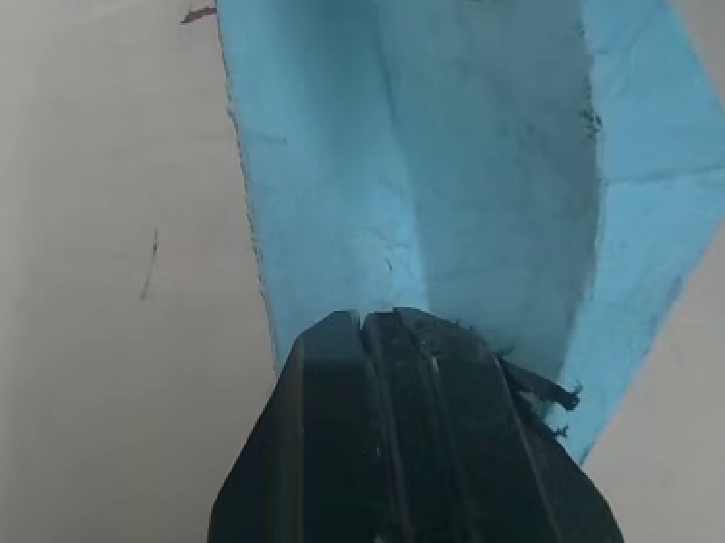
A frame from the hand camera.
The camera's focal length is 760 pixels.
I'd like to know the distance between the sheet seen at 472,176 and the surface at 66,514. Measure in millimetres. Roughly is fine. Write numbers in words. Seventy-two millimetres.
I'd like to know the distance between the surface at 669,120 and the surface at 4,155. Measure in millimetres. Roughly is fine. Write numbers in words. One hundred ten millimetres.
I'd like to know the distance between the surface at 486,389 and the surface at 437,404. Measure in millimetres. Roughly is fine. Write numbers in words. Five millimetres.
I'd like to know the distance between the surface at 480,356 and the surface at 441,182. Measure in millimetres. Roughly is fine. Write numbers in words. Thirty-six millimetres.
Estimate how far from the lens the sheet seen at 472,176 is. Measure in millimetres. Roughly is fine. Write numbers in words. Ninety-seven millimetres.
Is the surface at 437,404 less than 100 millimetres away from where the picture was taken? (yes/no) Yes.
